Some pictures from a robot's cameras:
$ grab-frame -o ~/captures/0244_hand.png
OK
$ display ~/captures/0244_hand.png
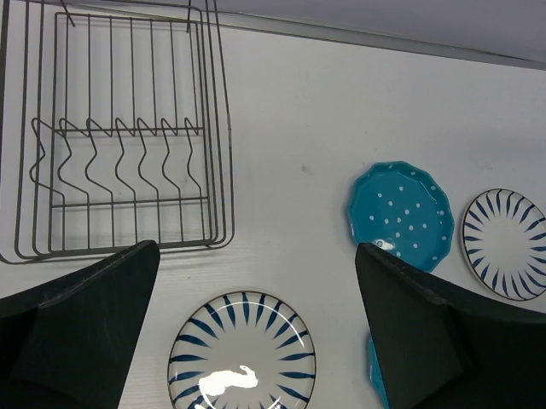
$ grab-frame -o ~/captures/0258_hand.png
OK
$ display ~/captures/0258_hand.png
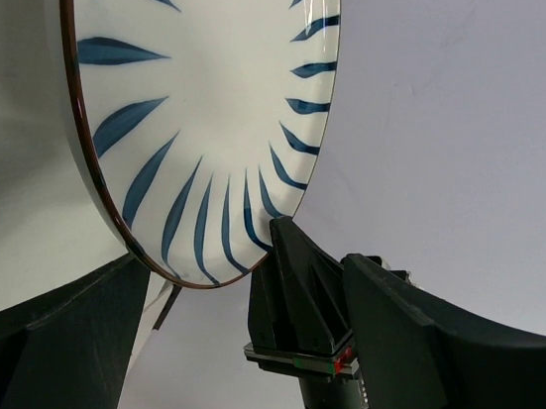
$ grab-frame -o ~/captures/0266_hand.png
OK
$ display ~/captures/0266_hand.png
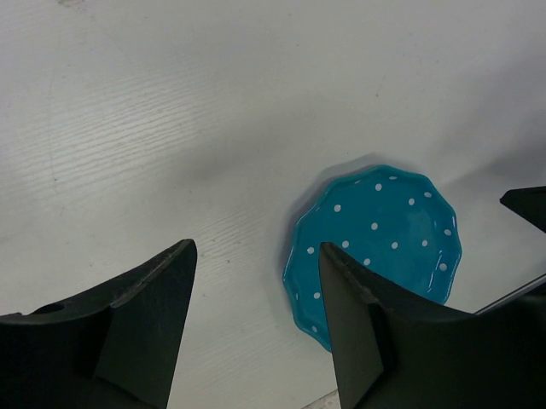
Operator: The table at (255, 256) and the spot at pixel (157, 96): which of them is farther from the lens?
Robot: the table at (255, 256)
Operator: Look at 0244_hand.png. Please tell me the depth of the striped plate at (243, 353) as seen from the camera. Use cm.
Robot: 46.6 cm
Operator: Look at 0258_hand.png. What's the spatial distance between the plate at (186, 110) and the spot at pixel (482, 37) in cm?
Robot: 41.2 cm
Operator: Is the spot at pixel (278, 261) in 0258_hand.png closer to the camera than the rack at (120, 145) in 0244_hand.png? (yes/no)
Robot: yes
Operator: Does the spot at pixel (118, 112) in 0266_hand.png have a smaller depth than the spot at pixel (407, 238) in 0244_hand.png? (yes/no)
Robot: yes
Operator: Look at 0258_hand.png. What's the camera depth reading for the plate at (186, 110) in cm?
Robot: 14.6 cm
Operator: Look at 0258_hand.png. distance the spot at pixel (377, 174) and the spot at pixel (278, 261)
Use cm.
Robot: 30.0 cm
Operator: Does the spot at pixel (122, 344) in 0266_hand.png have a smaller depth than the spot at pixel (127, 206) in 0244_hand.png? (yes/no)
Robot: yes
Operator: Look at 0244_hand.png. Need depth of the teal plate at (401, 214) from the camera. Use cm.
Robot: 56.1 cm
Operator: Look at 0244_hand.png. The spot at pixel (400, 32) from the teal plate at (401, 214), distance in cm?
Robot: 37.4 cm
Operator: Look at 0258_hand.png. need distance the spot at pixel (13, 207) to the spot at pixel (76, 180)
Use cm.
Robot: 3.4 cm
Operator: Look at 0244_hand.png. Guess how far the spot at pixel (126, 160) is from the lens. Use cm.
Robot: 48.9 cm
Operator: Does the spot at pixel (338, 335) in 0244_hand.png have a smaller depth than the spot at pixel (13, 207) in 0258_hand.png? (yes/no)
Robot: no
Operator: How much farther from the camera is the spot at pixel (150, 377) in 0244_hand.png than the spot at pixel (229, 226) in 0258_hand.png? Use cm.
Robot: 25.1 cm
